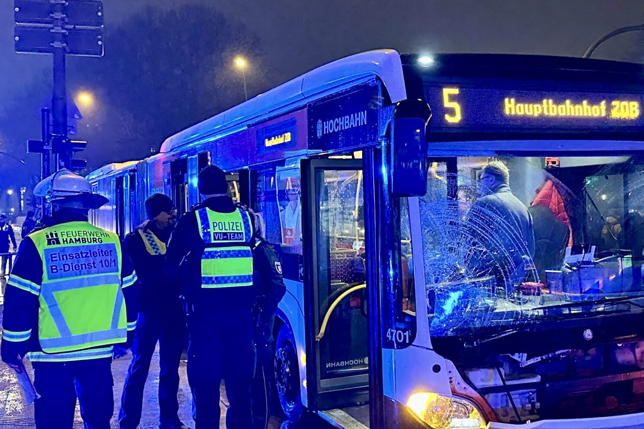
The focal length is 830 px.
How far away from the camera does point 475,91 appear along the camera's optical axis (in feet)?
16.5

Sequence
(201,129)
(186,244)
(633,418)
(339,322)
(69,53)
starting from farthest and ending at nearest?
1. (69,53)
2. (201,129)
3. (339,322)
4. (186,244)
5. (633,418)

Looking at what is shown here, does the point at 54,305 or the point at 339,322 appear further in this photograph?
the point at 339,322

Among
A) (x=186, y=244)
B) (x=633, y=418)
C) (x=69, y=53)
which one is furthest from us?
(x=69, y=53)

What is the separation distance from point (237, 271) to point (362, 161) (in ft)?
3.76

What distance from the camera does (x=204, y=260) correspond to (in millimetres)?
5559

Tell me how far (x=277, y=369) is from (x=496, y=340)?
3.03 m

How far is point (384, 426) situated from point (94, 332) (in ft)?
5.99

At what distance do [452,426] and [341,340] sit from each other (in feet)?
7.08

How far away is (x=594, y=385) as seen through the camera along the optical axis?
497 centimetres

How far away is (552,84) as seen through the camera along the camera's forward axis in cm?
521

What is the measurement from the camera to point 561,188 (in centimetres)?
517

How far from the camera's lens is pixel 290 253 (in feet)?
22.4

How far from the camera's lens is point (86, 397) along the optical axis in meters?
5.09

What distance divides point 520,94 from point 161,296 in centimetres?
337

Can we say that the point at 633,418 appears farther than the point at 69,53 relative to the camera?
No

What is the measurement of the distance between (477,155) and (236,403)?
2405 mm

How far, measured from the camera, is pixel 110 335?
5.10 meters

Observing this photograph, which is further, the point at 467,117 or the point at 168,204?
the point at 168,204

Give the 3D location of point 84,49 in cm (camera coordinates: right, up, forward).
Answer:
(-390, 270, 1427)

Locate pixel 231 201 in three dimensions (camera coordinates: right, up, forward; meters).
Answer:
(-0.61, 0.08, 5.78)

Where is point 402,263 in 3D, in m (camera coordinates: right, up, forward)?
(0.46, -0.28, 4.77)

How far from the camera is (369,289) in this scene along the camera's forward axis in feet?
16.8
